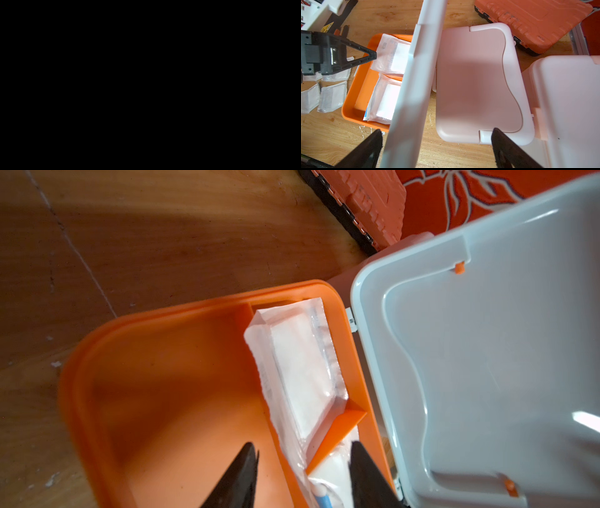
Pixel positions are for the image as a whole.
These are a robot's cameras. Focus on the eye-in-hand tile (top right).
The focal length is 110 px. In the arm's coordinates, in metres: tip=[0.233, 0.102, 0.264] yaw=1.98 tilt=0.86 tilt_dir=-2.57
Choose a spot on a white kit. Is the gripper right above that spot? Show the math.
White kit: pixel (567, 103)
Spot straight below the gripper: (449, 127)
Offset right in the image ≈ 0.175 m
Offset up in the image ≈ 0.033 m
Image right, in the arm's axes = (cos(yaw), sin(yaw)) = (cos(1.98), sin(1.98)) = (-0.398, 0.917)
Image up, in the arm's axes = (-sin(yaw), cos(yaw)) = (-0.917, -0.398)
Move = offset right × image right + offset up × image up = 0.175 × (-0.398, 0.917) + 0.033 × (-0.917, -0.398) = (-0.100, 0.147) m
Target = tip + move = (0.233, 0.102) + (-0.100, 0.147) = (0.133, 0.249) m
Distance to move = √((-0.100)² + 0.147²) = 0.178 m
Lined up (within 0.02 m)? 0.178 ≥ 0.02, so no
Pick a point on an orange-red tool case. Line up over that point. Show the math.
Orange-red tool case: pixel (532, 12)
Spot straight below the gripper: (449, 127)
Offset right in the image ≈ 0.244 m
Offset up in the image ≈ 0.287 m
Image right, in the arm's axes = (cos(yaw), sin(yaw)) = (cos(1.98), sin(1.98)) = (-0.398, 0.917)
Image up, in the arm's axes = (-sin(yaw), cos(yaw)) = (-0.917, -0.398)
Move = offset right × image right + offset up × image up = 0.244 × (-0.398, 0.917) + 0.287 × (-0.917, -0.398) = (-0.360, 0.110) m
Target = tip + move = (0.233, 0.102) + (-0.360, 0.110) = (-0.127, 0.212) m
Distance to move = √((-0.360)² + 0.110²) = 0.376 m
Already lined up (within 0.02 m)? 0.376 ≥ 0.02, so no
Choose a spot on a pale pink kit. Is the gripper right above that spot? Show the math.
Pale pink kit: pixel (471, 85)
Spot straight below the gripper: (449, 127)
Offset right in the image ≈ 0.041 m
Offset up in the image ≈ 0.064 m
Image right, in the arm's axes = (cos(yaw), sin(yaw)) = (cos(1.98), sin(1.98)) = (-0.398, 0.917)
Image up, in the arm's axes = (-sin(yaw), cos(yaw)) = (-0.917, -0.398)
Move = offset right × image right + offset up × image up = 0.041 × (-0.398, 0.917) + 0.064 × (-0.917, -0.398) = (-0.075, 0.012) m
Target = tip + move = (0.233, 0.102) + (-0.075, 0.012) = (0.158, 0.114) m
Distance to move = √((-0.075)² + 0.012²) = 0.076 m
Lined up (within 0.02 m)? 0.076 ≥ 0.02, so no
